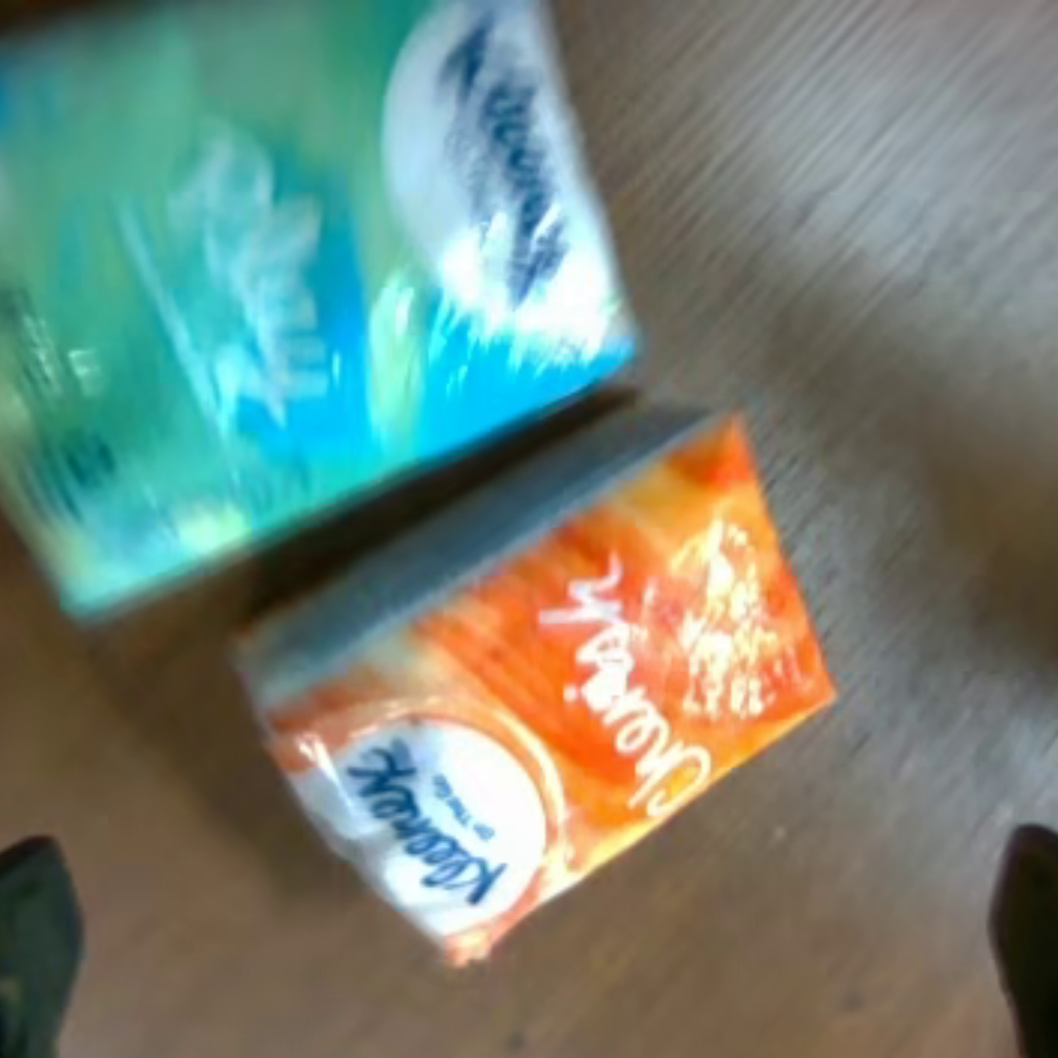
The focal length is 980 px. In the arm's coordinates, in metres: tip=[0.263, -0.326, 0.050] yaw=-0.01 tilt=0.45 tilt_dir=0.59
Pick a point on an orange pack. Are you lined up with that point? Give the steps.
Orange pack: pixel (511, 723)
Spot straight below the gripper: (443, 760)
Offset right in the image ≈ 0.009 m
Offset up in the image ≈ 0.004 m
Image right, in the arm's axes = (cos(yaw), sin(yaw)) = (cos(-0.01), sin(-0.01)) = (1.000, -0.010)
Image up, in the arm's axes = (-sin(yaw), cos(yaw)) = (0.010, 1.000)
Move = offset right * image right + offset up * image up = 0.009 * (1.000, -0.010) + 0.004 * (0.010, 1.000) = (0.009, 0.004) m
New position = tip + move = (0.263, -0.326) + (0.009, 0.004) = (0.272, -0.322) m
Distance to move = sqrt(0.009^2 + 0.004^2) = 0.010 m
Lined up (within 0.02 m)? 0.010 < 0.02, so yes
